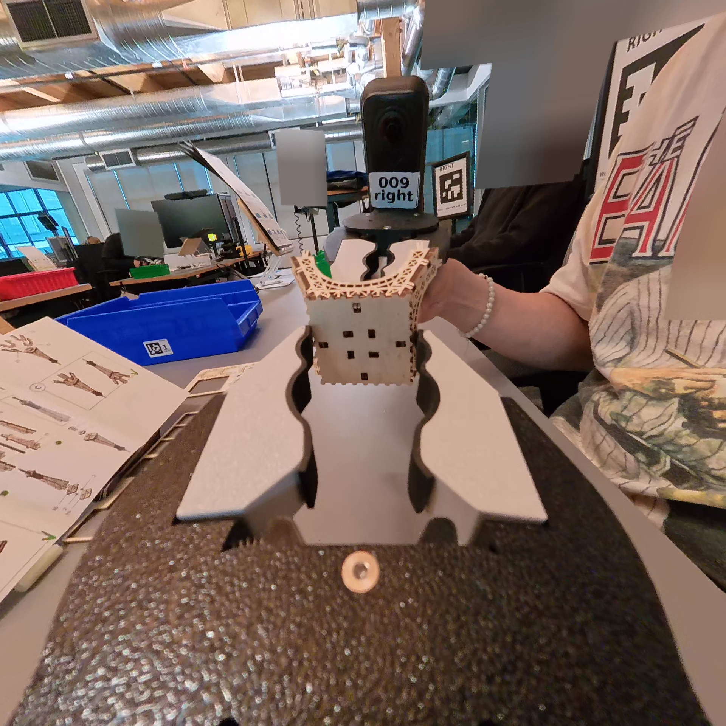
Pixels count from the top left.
Query: Can you tell how far the spot at (202, 56) is from the camera?
Result: 366.2 centimetres
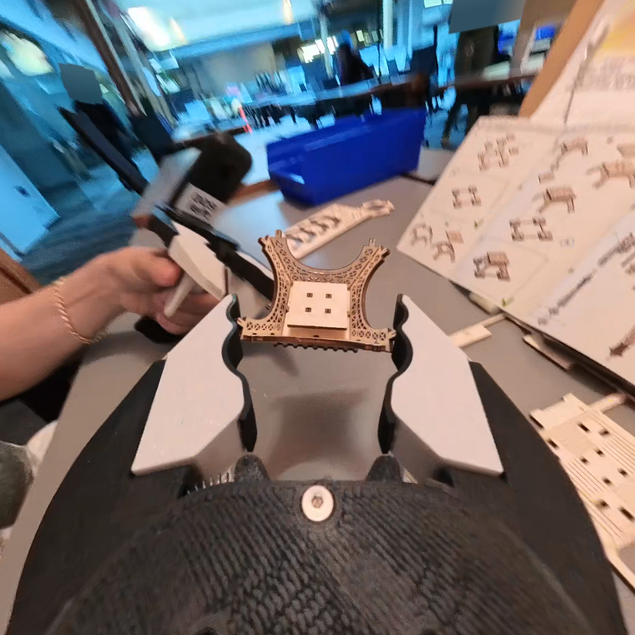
Query: Can you tell how far the spot at (251, 313) is from the camera?
Result: 23.2 centimetres
